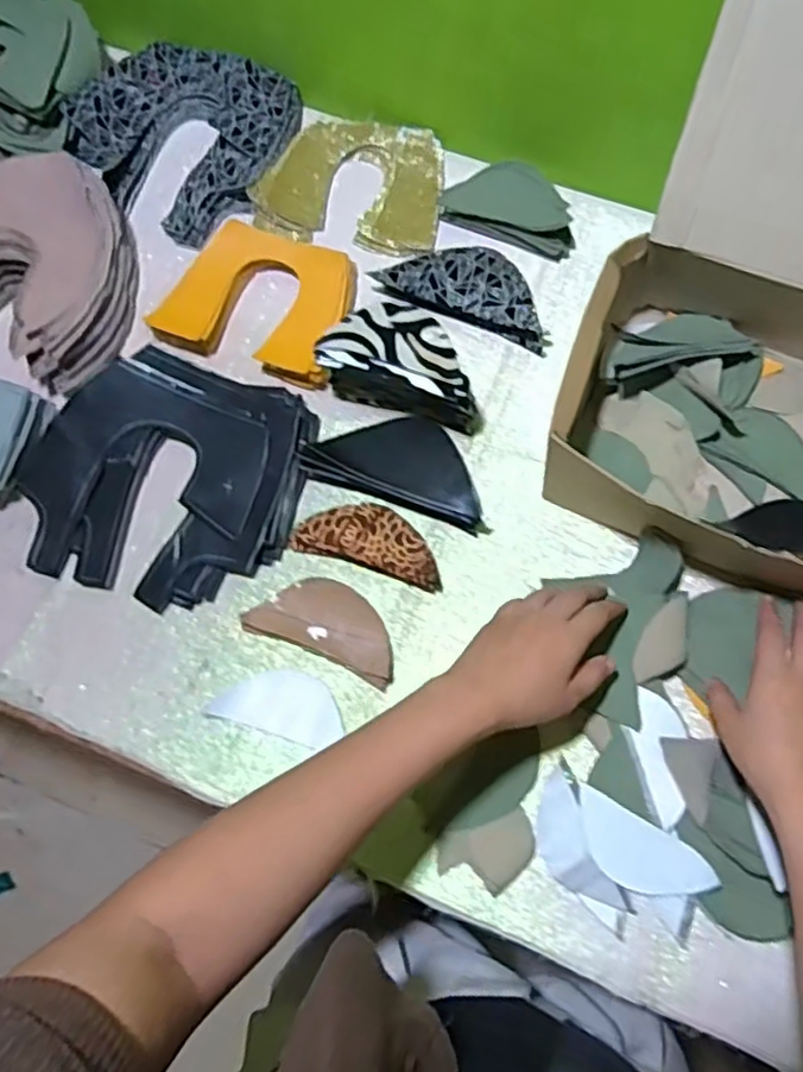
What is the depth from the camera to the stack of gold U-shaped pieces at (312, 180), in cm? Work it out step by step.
Opposite edges: (254, 187), (443, 187)
Physical size across the line of sight ≈ 17.7 cm
Size in pixels = 443 − 254 = 189 px
Focal length ≈ 740 px
Depth = focal length × physical size ÷ size in pixels = 740 × 17.7 ÷ 189 = 69.3 cm
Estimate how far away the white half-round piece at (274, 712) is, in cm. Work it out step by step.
Opposite edges: (224, 690), (344, 734)
Physical size across the line of sight ≈ 9.3 cm
Size in pixels = √((344 − 224)² + (734 − 690)²) = 128 px
Depth = focal length × physical size ÷ size in pixels = 740 × 9.3 ÷ 128 = 53.8 cm
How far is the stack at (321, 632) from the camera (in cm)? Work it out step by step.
Opposite edges: (242, 614), (392, 679)
Physical size across the line of sight ≈ 12.3 cm
Size in pixels = √((392 − 242)² + (679 − 614)²) = 163 px
Depth = focal length × physical size ÷ size in pixels = 740 × 12.3 ÷ 163 = 55.8 cm
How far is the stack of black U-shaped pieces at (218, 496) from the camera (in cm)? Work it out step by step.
Opposite edges: (26, 451), (289, 535)
Physical size across the line of sight ≈ 21.6 cm
Size in pixels = √((289 − 26)² + (535 − 451)²) = 276 px
Depth = focal length × physical size ÷ size in pixels = 740 × 21.6 ÷ 276 = 57.9 cm
